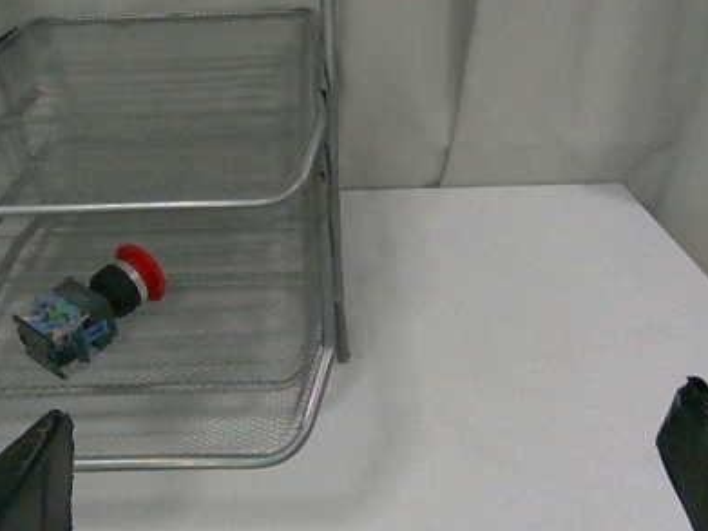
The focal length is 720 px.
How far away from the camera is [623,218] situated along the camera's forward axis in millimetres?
699

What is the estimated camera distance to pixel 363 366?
0.509 m

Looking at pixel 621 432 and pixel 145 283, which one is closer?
pixel 145 283

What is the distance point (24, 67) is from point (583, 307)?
506 millimetres

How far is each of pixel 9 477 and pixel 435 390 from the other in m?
0.428

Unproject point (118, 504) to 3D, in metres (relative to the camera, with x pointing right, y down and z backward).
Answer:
(-0.135, 0.137, -0.402)

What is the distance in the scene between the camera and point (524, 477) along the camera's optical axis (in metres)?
0.433

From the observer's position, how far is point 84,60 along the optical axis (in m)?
0.631

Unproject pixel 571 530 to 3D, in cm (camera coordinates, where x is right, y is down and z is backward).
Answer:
(11.6, 14.2, -40.3)

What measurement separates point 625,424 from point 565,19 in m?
0.366

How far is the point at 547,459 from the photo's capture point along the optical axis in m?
0.446

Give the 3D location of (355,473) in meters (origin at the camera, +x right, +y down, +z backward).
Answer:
(0.000, 0.123, -0.429)

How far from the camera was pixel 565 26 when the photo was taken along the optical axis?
655mm

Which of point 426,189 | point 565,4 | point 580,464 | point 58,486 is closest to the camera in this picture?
point 58,486

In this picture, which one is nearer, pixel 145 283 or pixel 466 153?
pixel 145 283

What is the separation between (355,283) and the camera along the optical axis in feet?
1.951

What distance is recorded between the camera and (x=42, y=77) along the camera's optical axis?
63.8cm

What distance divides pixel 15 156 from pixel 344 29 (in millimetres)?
307

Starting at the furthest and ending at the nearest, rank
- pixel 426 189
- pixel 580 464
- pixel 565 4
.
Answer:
pixel 426 189
pixel 565 4
pixel 580 464

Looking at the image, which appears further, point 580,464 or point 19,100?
point 19,100

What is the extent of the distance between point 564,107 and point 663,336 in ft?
0.824

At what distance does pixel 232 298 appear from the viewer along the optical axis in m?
0.571

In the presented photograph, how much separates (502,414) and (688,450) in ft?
1.277
